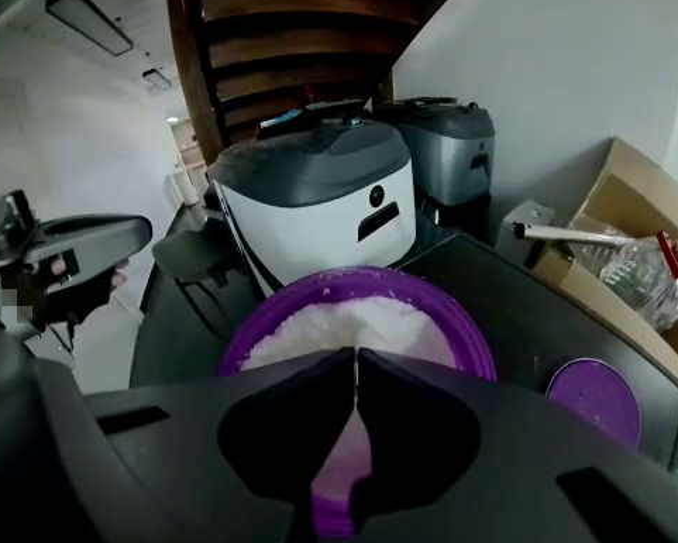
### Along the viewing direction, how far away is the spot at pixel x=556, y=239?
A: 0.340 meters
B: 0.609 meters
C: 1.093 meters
A: 0.340 meters

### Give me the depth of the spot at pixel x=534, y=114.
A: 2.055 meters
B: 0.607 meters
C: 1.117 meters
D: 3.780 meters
B: 0.607 meters

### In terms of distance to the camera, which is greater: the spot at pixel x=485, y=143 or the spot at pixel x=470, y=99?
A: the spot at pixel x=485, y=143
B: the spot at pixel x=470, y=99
B: the spot at pixel x=470, y=99

